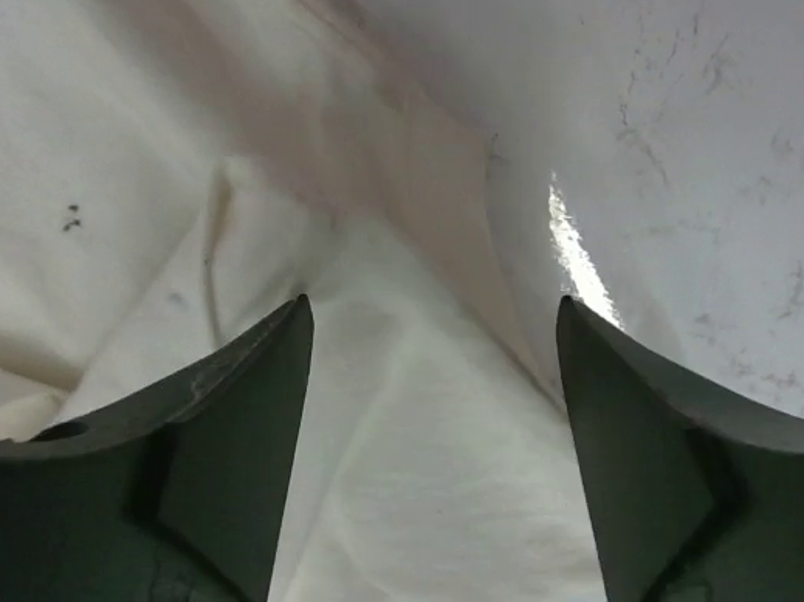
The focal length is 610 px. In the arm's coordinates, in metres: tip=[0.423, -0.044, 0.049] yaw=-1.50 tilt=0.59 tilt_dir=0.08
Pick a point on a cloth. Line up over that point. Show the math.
Cloth: pixel (138, 48)
Going straight down, the gripper lands at: (433, 280)
Error right in the picture ≈ -0.079 m
Error up in the picture ≈ 0.064 m
Picture right, in the arm's axes = (cos(yaw), sin(yaw)) = (cos(-1.50), sin(-1.50)) = (0.071, -0.997)
Picture up, in the arm's axes = (-sin(yaw), cos(yaw)) = (0.997, 0.071)
Move = error right × picture right + error up × picture up = -0.079 × (0.071, -0.997) + 0.064 × (0.997, 0.071) = (0.058, 0.083) m
Goal = tip + move = (0.423, -0.044) + (0.058, 0.083) = (0.481, 0.039) m
Length of the move = √(0.058² + 0.083²) = 0.101 m
Lined up before the move (within 0.02 m)? 0.101 ≥ 0.02, so no
